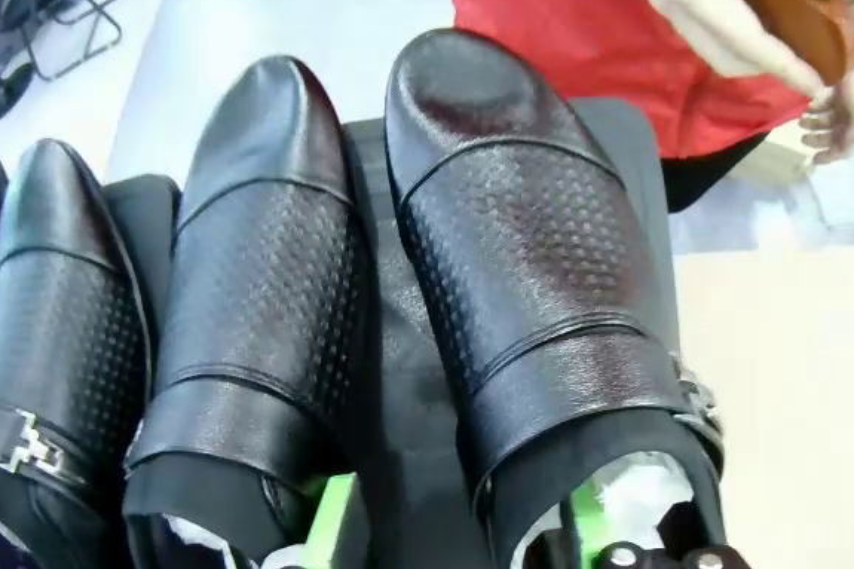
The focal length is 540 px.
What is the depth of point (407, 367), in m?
0.224
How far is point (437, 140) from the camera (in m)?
0.177
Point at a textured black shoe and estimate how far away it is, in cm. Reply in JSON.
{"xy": [525, 238], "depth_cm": 15.6}
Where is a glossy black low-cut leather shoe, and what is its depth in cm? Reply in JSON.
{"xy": [61, 372], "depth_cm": 17.5}
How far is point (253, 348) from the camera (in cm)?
15.6
